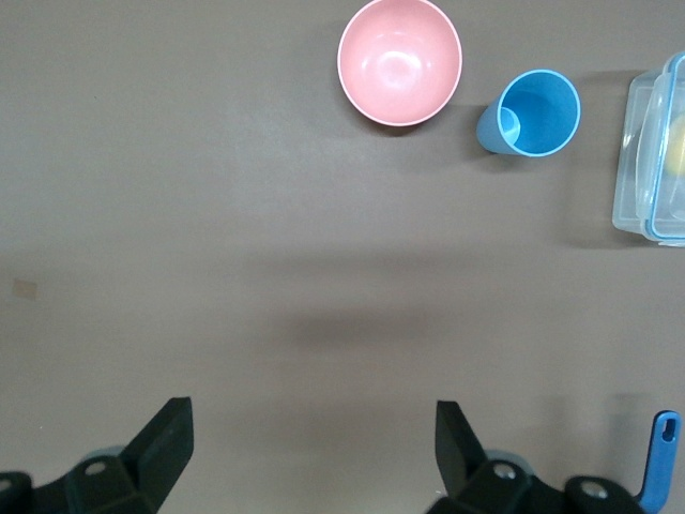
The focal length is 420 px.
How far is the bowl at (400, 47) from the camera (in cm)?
45.7
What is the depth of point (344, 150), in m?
0.510
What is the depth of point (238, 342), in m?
0.546
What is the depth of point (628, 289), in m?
0.544
